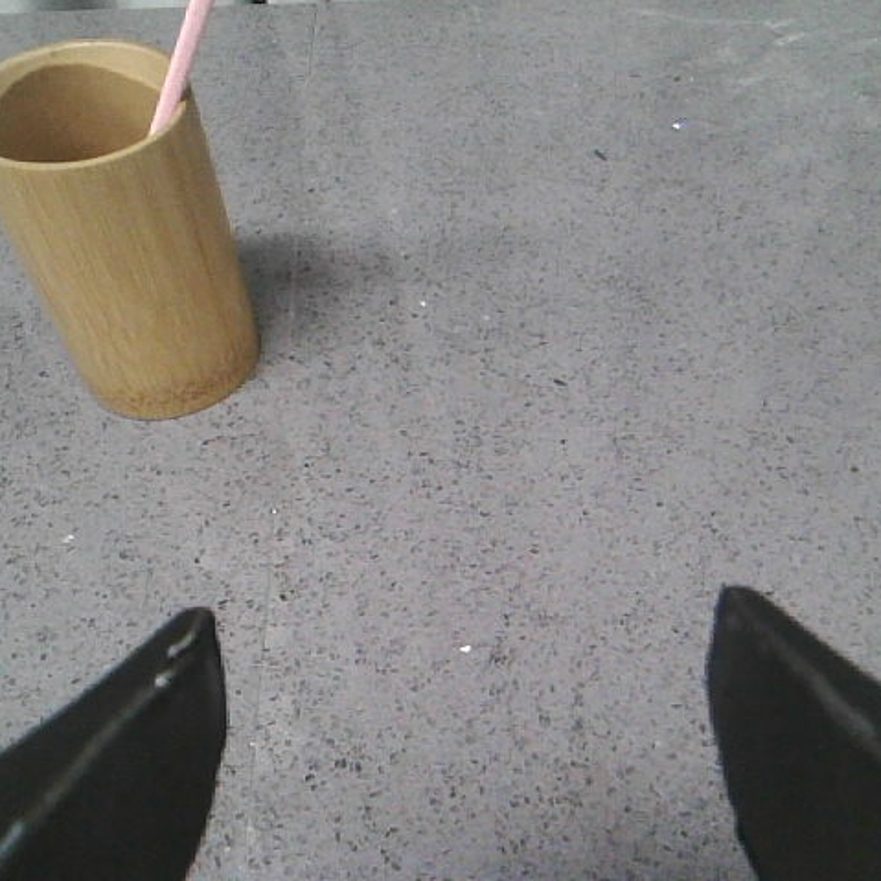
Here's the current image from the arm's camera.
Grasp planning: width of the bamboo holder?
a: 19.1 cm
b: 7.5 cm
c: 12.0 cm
b
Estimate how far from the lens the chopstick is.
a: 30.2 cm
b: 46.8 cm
a
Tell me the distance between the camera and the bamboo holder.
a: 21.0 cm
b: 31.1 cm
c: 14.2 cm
b
